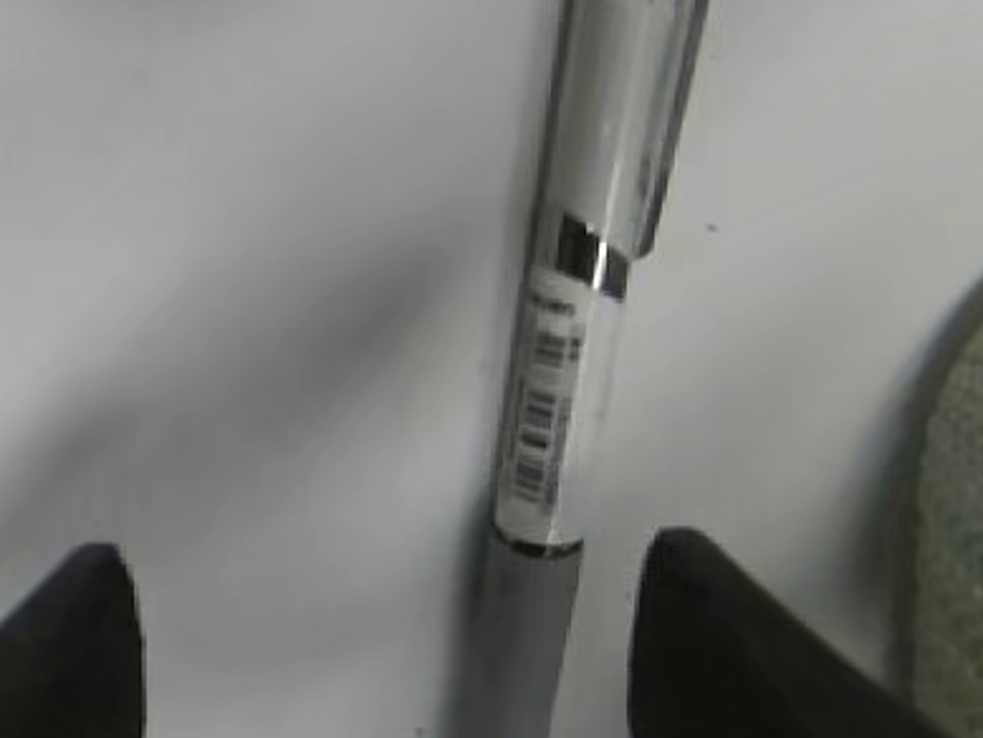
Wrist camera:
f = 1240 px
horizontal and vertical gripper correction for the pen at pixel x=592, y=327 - Right 0.023 m / up 0.020 m
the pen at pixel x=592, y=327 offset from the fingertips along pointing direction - 0.031 m
